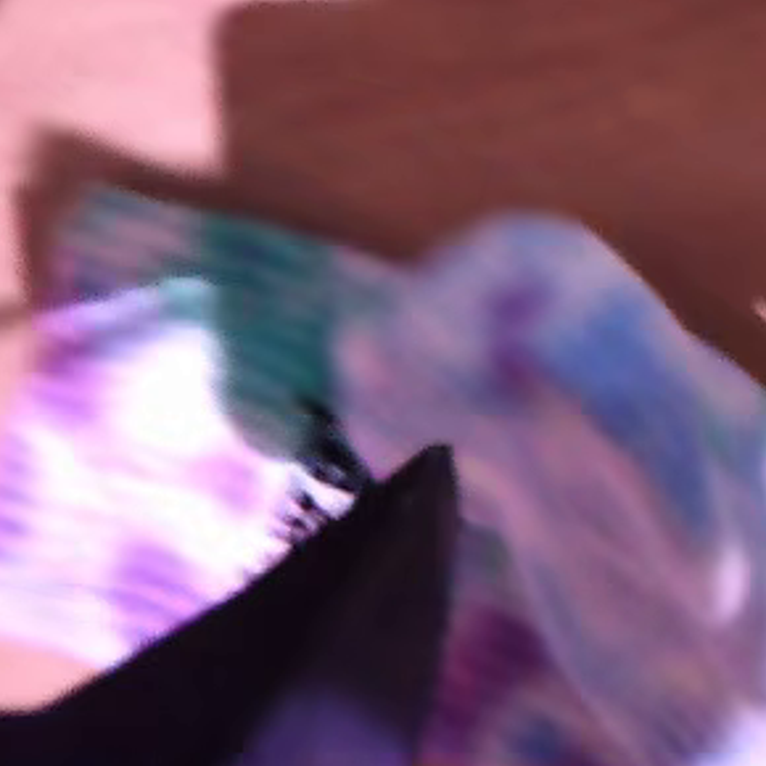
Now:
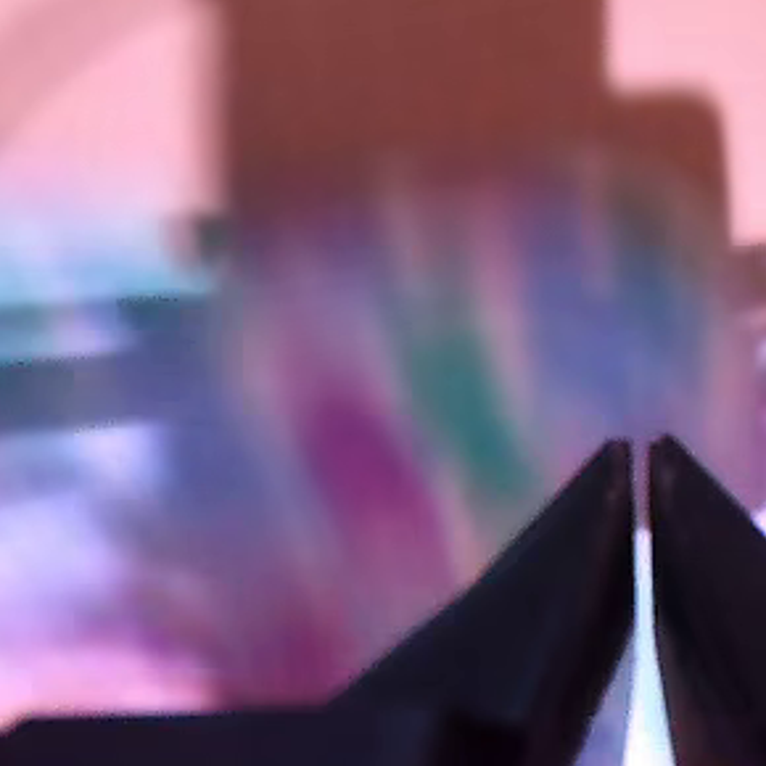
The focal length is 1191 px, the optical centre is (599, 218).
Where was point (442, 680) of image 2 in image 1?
on the gripper
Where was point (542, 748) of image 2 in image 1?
on the gripper
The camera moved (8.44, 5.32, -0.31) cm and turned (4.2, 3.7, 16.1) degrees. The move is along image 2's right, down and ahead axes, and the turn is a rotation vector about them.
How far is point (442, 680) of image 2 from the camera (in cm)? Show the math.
In image 1: it moves with the camera, so can't triangulate
Depth by eye ≈ 8.3 cm
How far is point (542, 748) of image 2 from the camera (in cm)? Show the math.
In image 1: it moves with the camera, so can't triangulate
Depth by eye ≈ 7.8 cm
